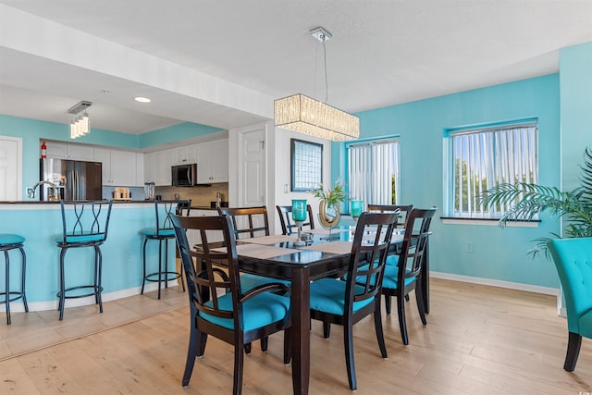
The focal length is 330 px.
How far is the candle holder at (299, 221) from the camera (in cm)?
221.5
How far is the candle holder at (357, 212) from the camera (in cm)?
290.0
